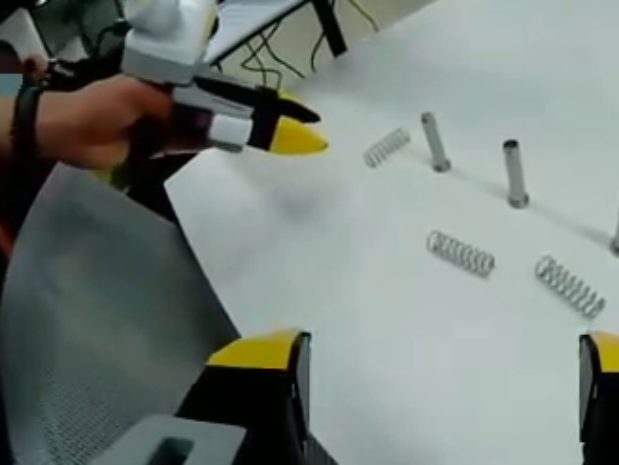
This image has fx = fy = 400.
pixel (385, 17) range from camera = 3035 millimeters
deeper object, pixel (574, 14) vs pixel (267, 329) = pixel (574, 14)
pixel (572, 433) depth = 162 millimeters
distance from pixel (574, 14) to pixel (474, 428) = 596 millimeters
dist pixel (200, 280) to pixel (267, 329) = 167 millimeters
pixel (572, 433) to pixel (385, 17) straight line = 3498 millimeters
pixel (200, 280) camera distance = 457 millimeters
camera-to-pixel (131, 93) distance = 277 millimeters
